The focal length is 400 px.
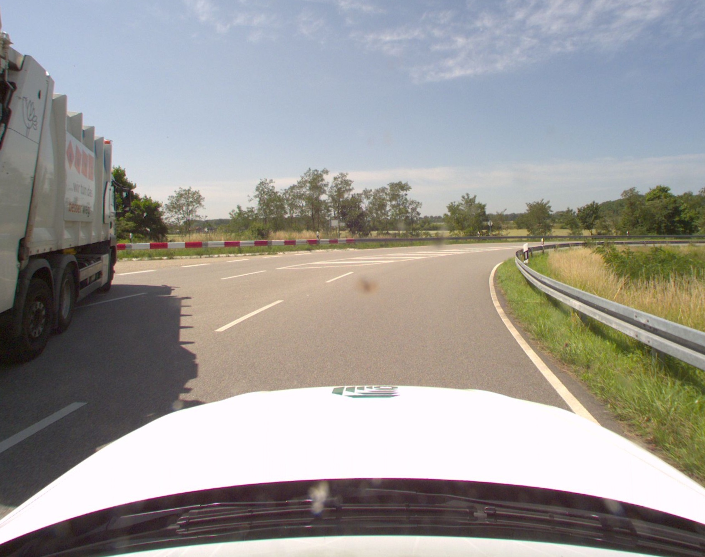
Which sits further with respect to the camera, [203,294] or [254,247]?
[254,247]

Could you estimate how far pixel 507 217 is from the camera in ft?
176

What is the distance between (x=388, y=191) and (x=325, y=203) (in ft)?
24.4

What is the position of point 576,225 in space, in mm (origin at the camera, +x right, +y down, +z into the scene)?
(34298, -8112, 60845)

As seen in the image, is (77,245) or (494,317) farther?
(494,317)

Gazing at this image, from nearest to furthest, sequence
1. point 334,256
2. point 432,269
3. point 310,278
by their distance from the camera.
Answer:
point 310,278 → point 432,269 → point 334,256

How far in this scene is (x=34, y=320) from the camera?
16.1 ft

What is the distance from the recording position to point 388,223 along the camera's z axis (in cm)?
4375

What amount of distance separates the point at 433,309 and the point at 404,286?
354cm

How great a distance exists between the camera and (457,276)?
14667 mm

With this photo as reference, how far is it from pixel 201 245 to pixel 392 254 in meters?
11.7

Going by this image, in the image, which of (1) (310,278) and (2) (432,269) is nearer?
(1) (310,278)

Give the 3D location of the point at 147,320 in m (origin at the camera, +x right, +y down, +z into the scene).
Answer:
(-3.50, 0.68, 7.06)

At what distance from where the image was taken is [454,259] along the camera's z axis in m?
23.6

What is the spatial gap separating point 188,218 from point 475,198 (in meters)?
39.0

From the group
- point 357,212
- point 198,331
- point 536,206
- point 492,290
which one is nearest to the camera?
point 198,331

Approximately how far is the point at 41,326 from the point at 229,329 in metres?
2.33

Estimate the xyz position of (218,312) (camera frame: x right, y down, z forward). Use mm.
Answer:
(-2534, 603, 7816)

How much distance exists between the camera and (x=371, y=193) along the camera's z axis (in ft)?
141

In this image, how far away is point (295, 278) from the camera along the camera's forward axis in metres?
13.3

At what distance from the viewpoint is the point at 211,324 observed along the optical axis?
6702 mm

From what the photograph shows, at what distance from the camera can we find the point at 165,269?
50.0 ft

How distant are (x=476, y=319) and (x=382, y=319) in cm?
169
